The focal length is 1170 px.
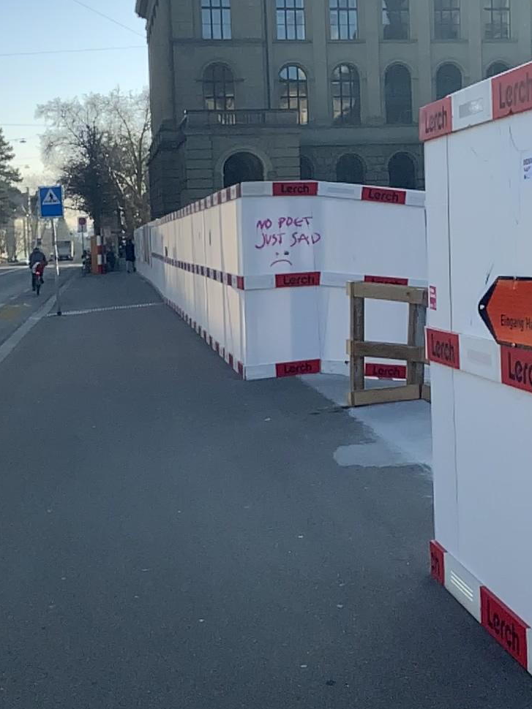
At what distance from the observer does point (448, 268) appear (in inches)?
187

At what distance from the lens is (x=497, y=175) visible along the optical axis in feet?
14.4

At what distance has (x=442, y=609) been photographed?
4.76m

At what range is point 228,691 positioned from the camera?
407cm

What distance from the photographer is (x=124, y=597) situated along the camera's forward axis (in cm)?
501

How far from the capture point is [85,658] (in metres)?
4.44

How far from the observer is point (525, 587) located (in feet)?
13.9

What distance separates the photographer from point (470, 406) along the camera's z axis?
4.72 meters
